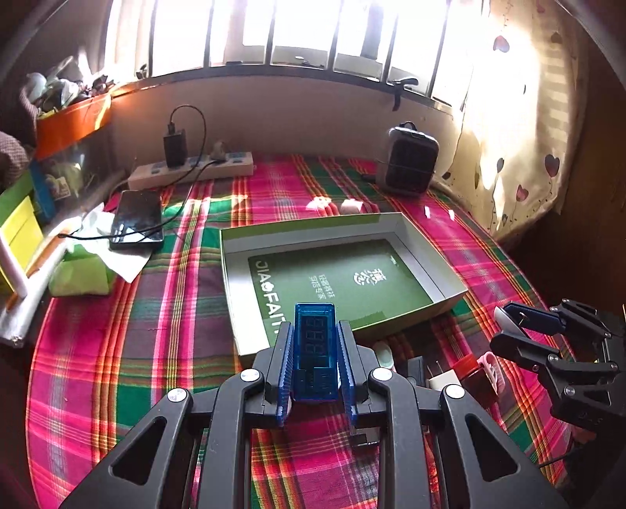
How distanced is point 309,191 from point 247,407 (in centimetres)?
38.3

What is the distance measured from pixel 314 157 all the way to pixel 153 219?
398 mm

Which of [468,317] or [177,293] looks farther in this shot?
[468,317]

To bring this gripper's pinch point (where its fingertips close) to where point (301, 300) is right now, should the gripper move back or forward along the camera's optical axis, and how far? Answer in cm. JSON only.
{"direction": "forward", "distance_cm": 10.4}

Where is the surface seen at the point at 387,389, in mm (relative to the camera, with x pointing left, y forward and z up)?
(-26, 72, -43)

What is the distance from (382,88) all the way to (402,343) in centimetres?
56.7

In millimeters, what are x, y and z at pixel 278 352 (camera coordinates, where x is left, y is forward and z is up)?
(15, 102, -38)

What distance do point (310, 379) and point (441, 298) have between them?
216mm

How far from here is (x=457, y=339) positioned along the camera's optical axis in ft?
0.727

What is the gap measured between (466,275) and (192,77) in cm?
65.1

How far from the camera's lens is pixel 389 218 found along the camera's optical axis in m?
0.319

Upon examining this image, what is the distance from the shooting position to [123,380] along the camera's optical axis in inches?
5.65

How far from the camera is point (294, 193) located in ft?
1.295

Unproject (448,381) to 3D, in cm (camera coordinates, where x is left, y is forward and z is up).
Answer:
(-11.8, 16.7, -10.0)

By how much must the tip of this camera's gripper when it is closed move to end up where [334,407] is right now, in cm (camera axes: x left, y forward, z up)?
(-1.8, 3.5, -7.6)

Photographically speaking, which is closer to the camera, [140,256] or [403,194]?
[140,256]

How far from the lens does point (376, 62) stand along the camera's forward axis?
1.374 ft

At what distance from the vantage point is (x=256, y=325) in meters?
0.207

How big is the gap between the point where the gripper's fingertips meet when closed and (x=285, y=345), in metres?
0.026

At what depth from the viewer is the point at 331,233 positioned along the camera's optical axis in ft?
0.987

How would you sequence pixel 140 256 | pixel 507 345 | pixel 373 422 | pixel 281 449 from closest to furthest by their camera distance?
1. pixel 373 422
2. pixel 507 345
3. pixel 281 449
4. pixel 140 256

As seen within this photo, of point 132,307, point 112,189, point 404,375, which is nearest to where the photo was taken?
point 404,375

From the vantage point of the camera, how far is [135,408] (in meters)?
0.131

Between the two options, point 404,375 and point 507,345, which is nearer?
point 507,345

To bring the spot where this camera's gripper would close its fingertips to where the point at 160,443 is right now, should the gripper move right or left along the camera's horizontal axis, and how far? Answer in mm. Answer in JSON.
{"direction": "left", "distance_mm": 45}

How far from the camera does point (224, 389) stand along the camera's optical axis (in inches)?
2.94

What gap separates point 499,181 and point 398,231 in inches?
17.75
